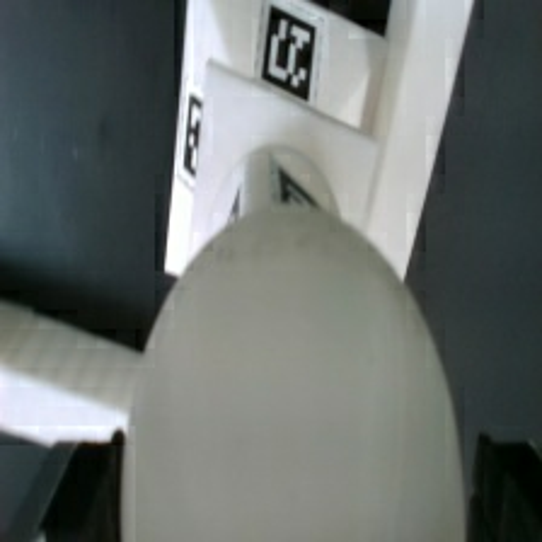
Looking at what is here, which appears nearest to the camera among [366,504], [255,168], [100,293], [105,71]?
[366,504]

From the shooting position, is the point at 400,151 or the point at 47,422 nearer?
the point at 400,151

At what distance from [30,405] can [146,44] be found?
0.109m

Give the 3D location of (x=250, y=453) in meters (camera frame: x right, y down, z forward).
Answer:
(-0.004, 0.018, 0.066)

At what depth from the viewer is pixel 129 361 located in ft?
0.641

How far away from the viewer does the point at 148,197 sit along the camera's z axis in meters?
0.189

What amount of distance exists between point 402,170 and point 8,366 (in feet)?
0.601

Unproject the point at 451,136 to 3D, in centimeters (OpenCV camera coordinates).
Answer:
(8.6, -3.6, 18.8)

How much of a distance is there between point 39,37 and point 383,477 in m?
0.180

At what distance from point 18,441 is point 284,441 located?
21.9cm

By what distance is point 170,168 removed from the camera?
18.6cm

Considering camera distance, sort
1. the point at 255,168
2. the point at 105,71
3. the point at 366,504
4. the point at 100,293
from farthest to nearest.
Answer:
the point at 100,293 > the point at 105,71 > the point at 255,168 > the point at 366,504

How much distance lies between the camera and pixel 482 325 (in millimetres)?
214

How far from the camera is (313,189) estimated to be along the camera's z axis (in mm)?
123

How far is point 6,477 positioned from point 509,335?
0.297 m

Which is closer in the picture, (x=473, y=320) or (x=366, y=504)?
(x=366, y=504)

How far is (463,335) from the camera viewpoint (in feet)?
0.706

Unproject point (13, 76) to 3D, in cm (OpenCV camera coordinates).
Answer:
(-11.9, -4.9, 17.4)

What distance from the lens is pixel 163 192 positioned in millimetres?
189

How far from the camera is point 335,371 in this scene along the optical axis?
67 millimetres

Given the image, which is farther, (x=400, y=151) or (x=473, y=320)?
(x=473, y=320)

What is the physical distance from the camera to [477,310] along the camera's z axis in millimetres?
212

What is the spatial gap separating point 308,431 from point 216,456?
16 mm
